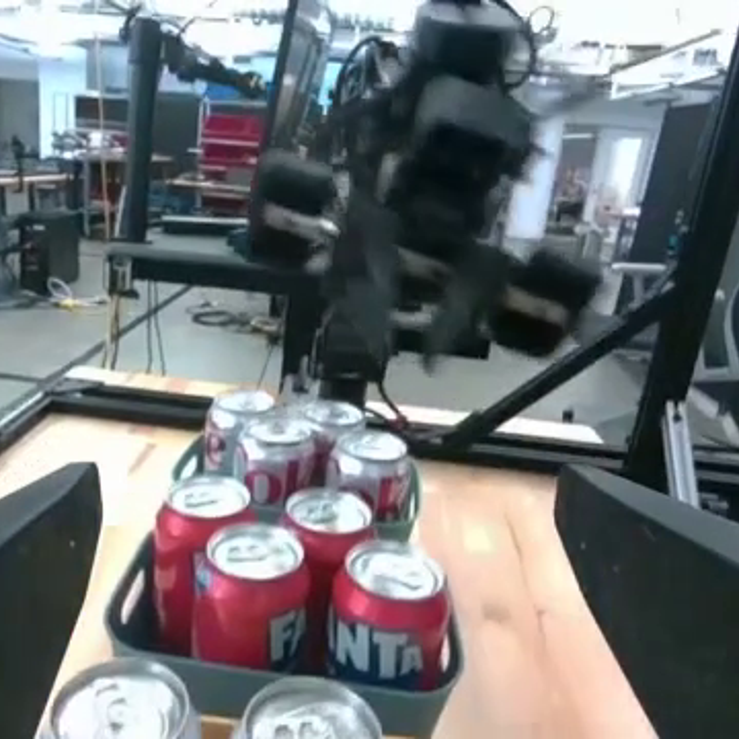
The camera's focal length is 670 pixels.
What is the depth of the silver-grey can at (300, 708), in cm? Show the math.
Actual size ≈ 5.0 cm
Opposite edges: (247, 708), (370, 708)
Size in pixels = 370 − 247 = 123 px
Distance = focal length × actual size ÷ size in pixels = 670 × 5.0 ÷ 123 = 27.2 cm
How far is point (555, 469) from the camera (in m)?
0.78
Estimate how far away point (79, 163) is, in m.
4.93
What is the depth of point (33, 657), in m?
0.08
